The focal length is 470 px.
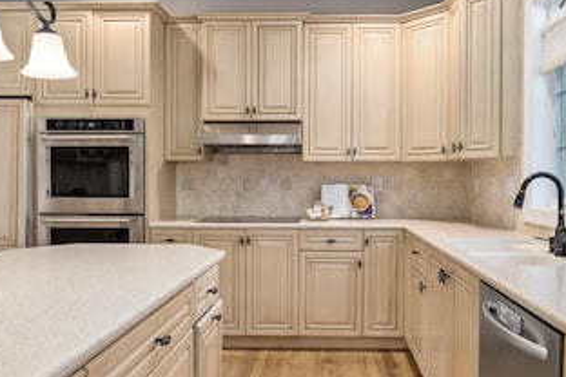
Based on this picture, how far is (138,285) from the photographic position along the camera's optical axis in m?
1.41

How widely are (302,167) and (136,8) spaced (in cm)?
172

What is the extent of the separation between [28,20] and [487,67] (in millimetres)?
3177

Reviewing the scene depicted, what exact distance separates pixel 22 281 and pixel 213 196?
2.56m

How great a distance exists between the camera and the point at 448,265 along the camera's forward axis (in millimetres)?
2143

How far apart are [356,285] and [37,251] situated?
2054 millimetres

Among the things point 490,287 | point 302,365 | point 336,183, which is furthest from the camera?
point 336,183

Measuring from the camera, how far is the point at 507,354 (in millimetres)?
1392

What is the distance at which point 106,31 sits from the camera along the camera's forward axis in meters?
3.48

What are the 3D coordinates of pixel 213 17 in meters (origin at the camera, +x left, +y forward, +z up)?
(0.51, 3.63, 1.32)

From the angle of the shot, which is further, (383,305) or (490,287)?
(383,305)

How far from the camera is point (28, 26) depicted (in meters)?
3.49

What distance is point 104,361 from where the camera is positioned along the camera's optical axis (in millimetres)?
1043

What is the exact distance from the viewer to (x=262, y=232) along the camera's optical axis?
133 inches

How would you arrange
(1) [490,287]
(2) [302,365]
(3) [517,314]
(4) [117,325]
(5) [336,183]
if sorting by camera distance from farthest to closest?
(5) [336,183]
(2) [302,365]
(1) [490,287]
(3) [517,314]
(4) [117,325]

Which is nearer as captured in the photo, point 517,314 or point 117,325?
point 117,325

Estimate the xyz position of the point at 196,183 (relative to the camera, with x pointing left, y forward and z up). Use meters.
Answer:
(0.70, 4.03, 0.04)

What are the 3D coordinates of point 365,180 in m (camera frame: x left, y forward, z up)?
(-0.72, 3.92, 0.07)

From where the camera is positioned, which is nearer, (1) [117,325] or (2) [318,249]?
(1) [117,325]

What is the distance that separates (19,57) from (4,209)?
1.09 m

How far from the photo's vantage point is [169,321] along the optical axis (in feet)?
4.72

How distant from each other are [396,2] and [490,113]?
1.57 metres

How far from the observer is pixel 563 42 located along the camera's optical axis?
91.7 inches
